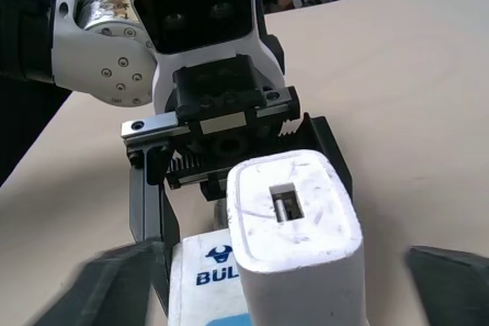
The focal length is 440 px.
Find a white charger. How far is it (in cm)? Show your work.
Pixel: (292, 217)
Edges: (244, 295), (363, 271)
Size in the image = √((363 − 244)² + (295 − 271)²) = 121 px
Actual size ≈ 2.4 cm
Distance from the camera = focal length × actual size ÷ size in the image = 440 × 2.4 ÷ 121 = 8.7 cm
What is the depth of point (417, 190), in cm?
22.1
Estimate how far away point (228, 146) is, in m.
0.196
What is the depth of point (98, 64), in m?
0.245
